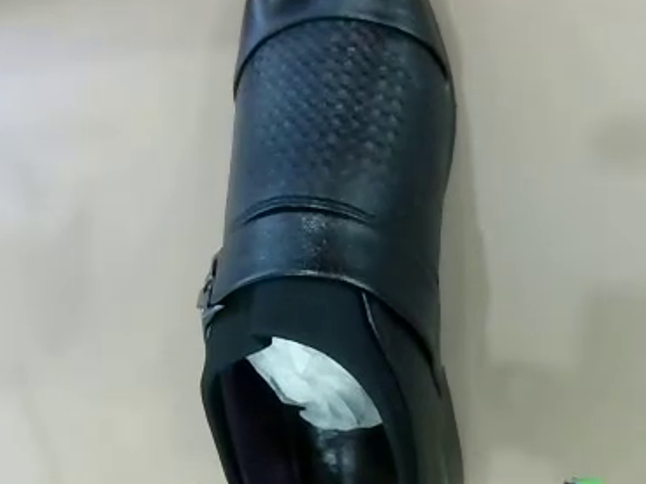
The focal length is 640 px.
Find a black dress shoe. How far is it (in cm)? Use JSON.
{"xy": [325, 263], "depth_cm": 17.8}
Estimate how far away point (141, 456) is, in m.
0.330
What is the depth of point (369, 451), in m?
0.206
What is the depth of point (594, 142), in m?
0.221
